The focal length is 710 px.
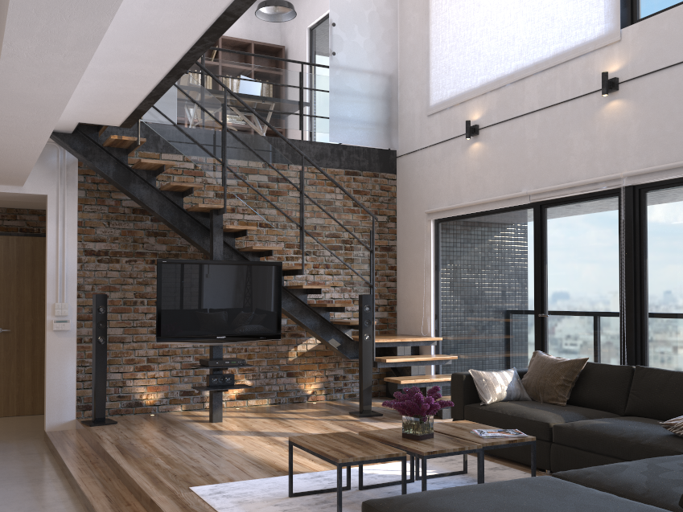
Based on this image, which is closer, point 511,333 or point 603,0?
point 603,0

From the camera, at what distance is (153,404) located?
7.11 meters

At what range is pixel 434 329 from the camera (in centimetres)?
795

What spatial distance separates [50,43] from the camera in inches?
116

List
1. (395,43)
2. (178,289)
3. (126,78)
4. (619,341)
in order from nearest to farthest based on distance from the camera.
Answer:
(126,78) → (619,341) → (178,289) → (395,43)

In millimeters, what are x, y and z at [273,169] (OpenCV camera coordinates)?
(-655, -829, 6833)

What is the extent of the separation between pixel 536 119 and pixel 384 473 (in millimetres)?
3620

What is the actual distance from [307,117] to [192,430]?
3.84 meters

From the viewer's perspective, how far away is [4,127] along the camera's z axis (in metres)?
4.36

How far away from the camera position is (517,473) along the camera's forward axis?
4.69 m

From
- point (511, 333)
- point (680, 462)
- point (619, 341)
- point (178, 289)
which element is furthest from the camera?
point (511, 333)

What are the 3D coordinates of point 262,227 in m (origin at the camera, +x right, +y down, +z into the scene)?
(-0.86, -0.31, 7.79)

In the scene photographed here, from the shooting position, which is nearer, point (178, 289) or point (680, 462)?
point (680, 462)

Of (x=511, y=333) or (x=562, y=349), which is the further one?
(x=511, y=333)

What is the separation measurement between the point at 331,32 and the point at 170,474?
550 centimetres

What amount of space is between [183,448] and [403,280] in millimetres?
3781

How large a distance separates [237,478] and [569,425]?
7.08ft

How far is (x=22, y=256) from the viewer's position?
821 centimetres

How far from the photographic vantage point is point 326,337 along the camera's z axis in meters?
7.57

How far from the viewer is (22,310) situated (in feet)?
26.8

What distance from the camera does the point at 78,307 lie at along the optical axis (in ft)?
22.4

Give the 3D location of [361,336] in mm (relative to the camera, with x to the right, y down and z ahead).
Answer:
(199, 801, 7081)

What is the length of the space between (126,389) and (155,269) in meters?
1.23
